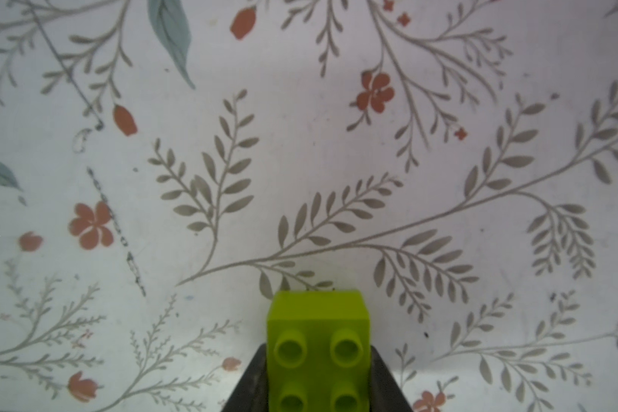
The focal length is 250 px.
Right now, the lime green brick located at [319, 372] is 2.0 cm from the gripper tips.
